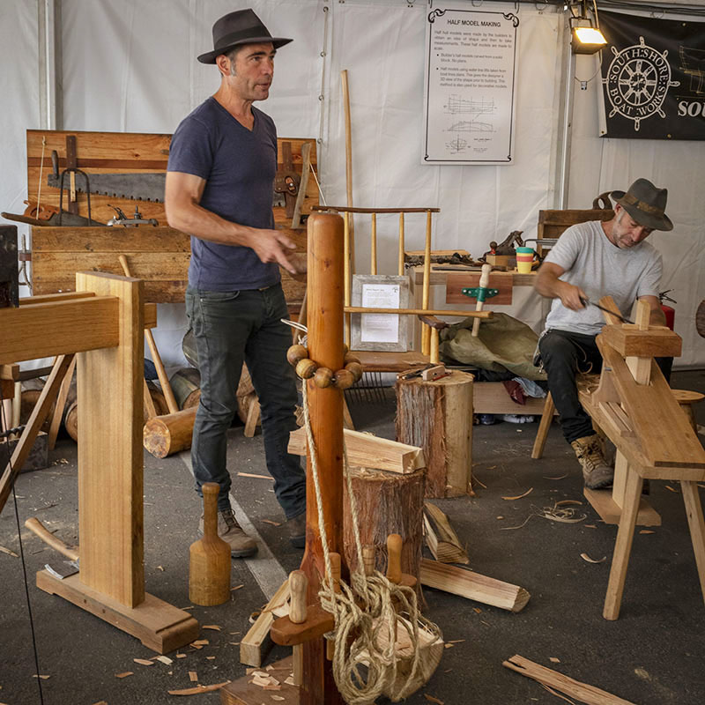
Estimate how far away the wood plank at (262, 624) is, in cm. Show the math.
Edges: (287, 578), (245, 666)
Actual size ~ 27.7 cm
Apparent size = sqrt((287 - 245)**2 + (666 - 578)**2) = 98 px
Focal length ~ 830 px
Distance = focal length * actual size / apparent size = 830 * 27.7 / 98 = 234.6 cm
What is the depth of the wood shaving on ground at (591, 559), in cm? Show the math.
Edges: (579, 555), (606, 560)
Actual size ~ 10.2 cm
Apparent size = sqrt((606 - 579)**2 + (560 - 555)**2) = 27 px
Distance = focal length * actual size / apparent size = 830 * 10.2 / 27 = 313.6 cm
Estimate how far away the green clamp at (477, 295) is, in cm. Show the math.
Edges: (461, 292), (498, 293)
Actual size ~ 21.2 cm
Apparent size = sqrt((498 - 461)**2 + (293 - 292)**2) = 37 px
Distance = focal length * actual size / apparent size = 830 * 21.2 / 37 = 475.6 cm
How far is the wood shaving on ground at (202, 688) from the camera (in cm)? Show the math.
Edges: (168, 692), (230, 681)
Actual size ~ 16.9 cm
Apparent size = sqrt((230 - 168)**2 + (692 - 681)**2) = 63 px
Distance = focal length * actual size / apparent size = 830 * 16.9 / 63 = 222.7 cm
